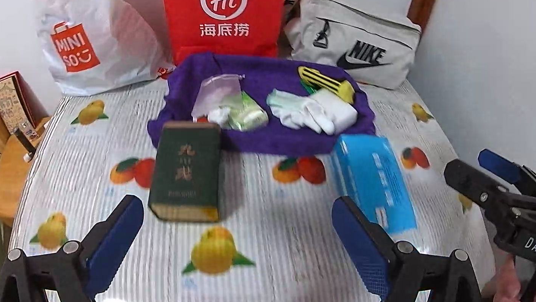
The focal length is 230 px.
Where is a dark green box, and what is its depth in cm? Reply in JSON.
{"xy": [187, 172], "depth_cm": 25.6}
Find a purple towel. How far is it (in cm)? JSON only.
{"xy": [280, 139], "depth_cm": 33.1}
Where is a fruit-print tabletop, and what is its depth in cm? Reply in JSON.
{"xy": [261, 293], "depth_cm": 22.1}
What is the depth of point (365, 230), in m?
0.078
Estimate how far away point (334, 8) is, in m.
0.413
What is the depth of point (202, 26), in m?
0.417
